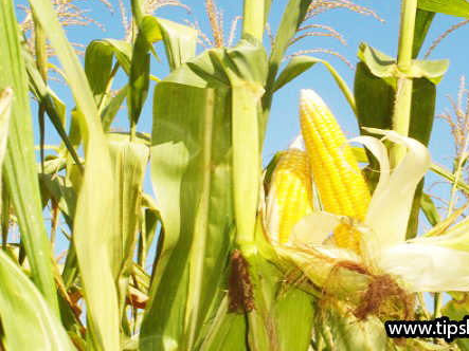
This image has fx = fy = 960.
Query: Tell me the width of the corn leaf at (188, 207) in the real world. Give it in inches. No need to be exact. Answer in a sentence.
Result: The corn leaf at (188, 207) measures 3 inches across.
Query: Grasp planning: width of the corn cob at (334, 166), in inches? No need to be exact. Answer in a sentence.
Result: The estimated width of the corn cob at (334, 166) is 2 inches.
